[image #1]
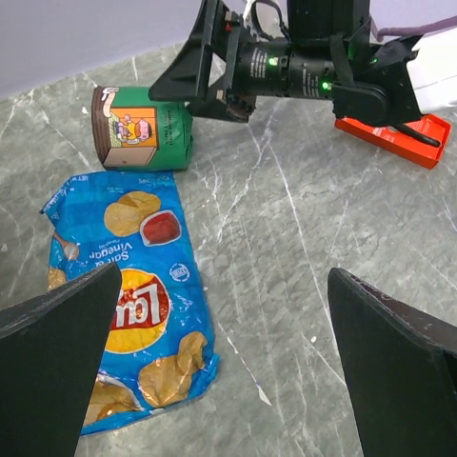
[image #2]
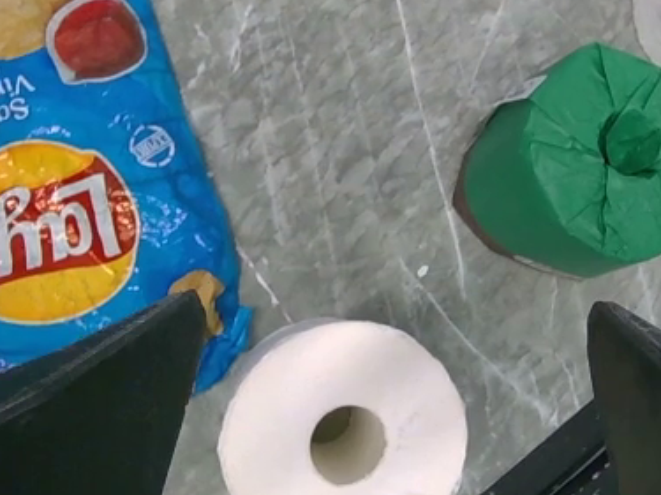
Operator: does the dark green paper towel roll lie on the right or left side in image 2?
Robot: Right.
